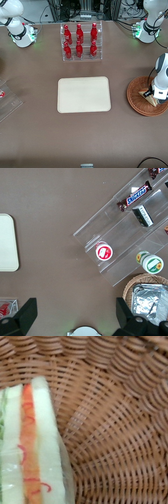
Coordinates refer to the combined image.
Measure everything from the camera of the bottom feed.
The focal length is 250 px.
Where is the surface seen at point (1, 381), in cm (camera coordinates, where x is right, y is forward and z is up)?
(-6.6, 19.6, 3.1)

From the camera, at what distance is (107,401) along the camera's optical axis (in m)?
0.205

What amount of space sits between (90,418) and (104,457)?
3.5 cm

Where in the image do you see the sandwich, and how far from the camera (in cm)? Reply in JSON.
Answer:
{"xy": [23, 498], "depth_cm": 12.6}

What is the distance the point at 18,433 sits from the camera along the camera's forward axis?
0.152 m

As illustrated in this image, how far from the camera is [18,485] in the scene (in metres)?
0.130

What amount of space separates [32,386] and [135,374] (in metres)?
0.075

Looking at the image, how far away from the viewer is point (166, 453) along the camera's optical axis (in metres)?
0.209

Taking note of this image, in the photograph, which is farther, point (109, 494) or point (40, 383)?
point (109, 494)

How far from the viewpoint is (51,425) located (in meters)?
0.158

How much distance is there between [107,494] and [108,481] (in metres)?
0.011

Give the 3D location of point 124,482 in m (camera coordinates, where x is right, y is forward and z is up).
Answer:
(0.034, 0.213, -0.053)

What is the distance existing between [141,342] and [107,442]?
3.10 inches

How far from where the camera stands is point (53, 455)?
5.69 inches

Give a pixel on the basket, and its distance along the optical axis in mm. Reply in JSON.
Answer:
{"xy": [148, 413], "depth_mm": 209}

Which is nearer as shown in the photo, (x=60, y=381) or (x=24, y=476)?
(x=24, y=476)

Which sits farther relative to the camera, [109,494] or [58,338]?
[109,494]

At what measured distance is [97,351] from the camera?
189mm

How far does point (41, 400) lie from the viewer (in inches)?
6.63
